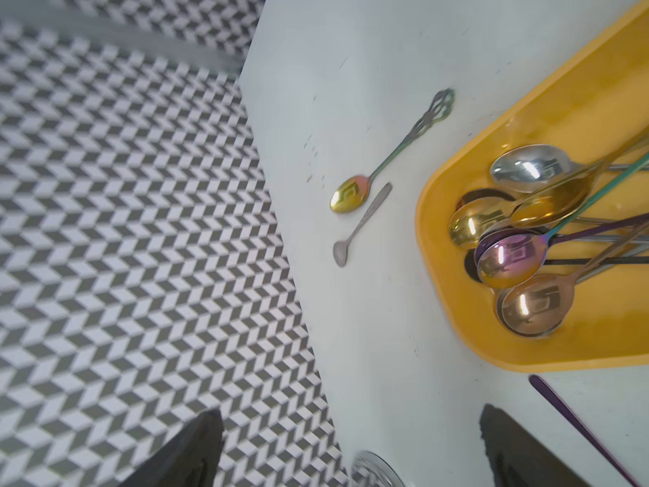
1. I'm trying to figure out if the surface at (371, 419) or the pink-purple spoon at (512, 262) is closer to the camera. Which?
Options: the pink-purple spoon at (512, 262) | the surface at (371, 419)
the pink-purple spoon at (512, 262)
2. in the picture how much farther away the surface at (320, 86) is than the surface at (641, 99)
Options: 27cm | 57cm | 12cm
27cm
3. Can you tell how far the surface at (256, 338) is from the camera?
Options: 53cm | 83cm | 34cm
53cm
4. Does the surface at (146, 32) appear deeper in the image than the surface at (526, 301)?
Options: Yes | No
Yes
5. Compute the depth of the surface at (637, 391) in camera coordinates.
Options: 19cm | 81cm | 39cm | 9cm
19cm
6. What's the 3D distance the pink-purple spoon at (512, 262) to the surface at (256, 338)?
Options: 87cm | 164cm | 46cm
46cm
